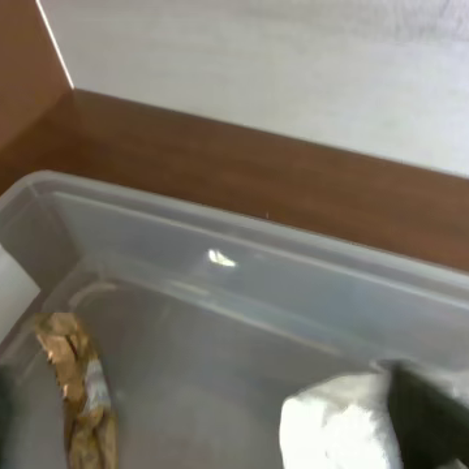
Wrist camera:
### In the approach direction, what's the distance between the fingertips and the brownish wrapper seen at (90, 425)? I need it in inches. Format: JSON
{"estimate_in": 4.1}

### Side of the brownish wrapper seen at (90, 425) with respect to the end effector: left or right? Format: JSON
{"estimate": "left"}

